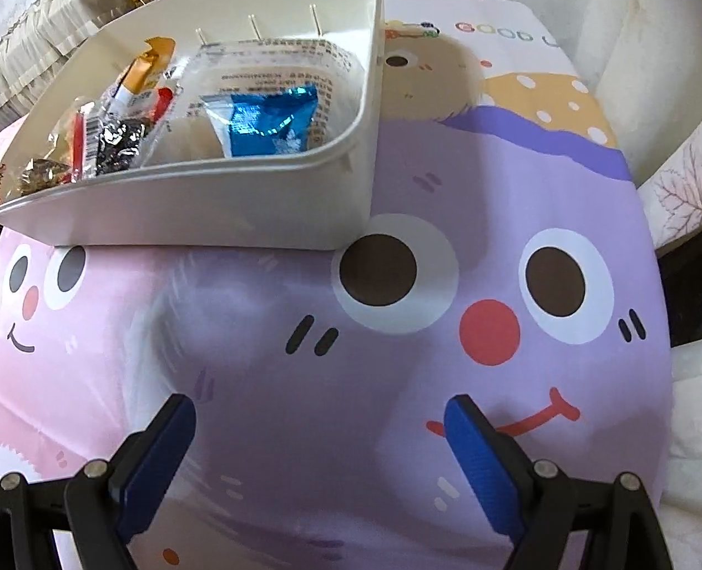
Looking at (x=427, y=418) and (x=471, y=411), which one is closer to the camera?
(x=471, y=411)

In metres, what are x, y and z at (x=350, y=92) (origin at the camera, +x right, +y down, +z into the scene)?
(0.002, -0.095, 0.150)

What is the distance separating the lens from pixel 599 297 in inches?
6.10

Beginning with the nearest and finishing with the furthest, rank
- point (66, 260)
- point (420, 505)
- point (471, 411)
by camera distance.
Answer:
point (471, 411) → point (420, 505) → point (66, 260)

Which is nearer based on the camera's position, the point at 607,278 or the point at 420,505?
the point at 420,505

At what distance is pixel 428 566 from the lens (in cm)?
12.2

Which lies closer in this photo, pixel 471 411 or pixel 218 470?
pixel 471 411

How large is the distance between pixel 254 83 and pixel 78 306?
201 mm

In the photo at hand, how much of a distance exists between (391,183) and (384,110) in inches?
2.52

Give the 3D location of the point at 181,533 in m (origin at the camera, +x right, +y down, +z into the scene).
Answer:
(-0.094, 0.141, 0.136)

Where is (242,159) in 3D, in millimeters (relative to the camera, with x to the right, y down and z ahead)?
(-33, -40, 99)

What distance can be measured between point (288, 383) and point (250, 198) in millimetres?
90

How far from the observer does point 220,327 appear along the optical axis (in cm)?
17.4

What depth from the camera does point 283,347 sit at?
16.6 cm

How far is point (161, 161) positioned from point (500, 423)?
0.20m

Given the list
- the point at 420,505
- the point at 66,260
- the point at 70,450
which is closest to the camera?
the point at 420,505

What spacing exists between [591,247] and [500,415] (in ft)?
0.37

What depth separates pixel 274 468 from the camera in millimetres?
147

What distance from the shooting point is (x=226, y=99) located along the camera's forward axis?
0.12 metres

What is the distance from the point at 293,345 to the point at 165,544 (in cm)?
14.9

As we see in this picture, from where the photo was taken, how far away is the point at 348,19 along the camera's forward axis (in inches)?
9.20

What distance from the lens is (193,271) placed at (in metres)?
0.19

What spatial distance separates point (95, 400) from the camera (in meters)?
0.17
